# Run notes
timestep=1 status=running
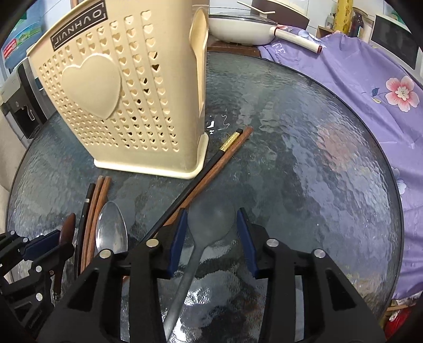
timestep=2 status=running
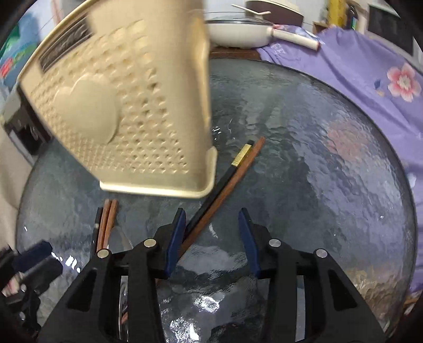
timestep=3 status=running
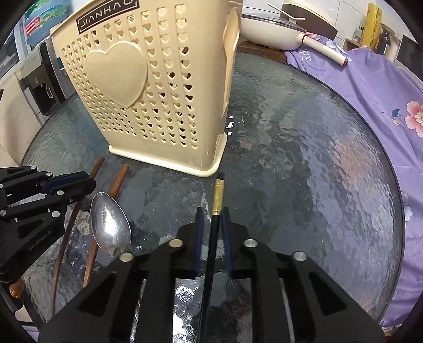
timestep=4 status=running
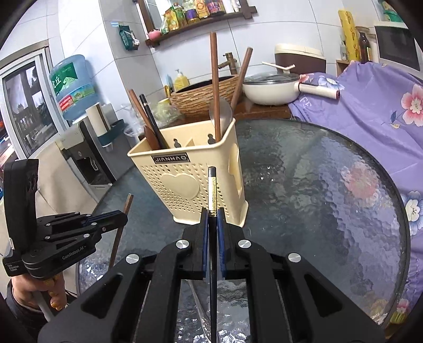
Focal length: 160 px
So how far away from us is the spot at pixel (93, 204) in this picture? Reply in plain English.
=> Estimated at 96.5 cm.
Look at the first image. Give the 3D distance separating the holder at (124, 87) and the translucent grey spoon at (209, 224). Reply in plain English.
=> My estimate is 11.6 cm.
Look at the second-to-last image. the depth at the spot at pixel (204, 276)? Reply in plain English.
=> 10.4 cm.
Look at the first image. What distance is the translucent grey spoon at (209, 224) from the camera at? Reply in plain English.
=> It's about 12.8 cm away.
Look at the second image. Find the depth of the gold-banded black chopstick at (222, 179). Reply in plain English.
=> 14.8 cm, roughly.
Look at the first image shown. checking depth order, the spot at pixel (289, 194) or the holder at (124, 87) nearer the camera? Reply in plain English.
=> Going with the holder at (124, 87).
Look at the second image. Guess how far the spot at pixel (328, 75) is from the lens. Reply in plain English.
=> Approximately 36.1 cm.
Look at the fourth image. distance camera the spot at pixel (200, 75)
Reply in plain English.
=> That's 99.3 cm.
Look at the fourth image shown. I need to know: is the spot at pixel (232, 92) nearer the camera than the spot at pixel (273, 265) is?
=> No.
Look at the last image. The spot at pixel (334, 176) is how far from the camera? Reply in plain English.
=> Around 26.2 cm.
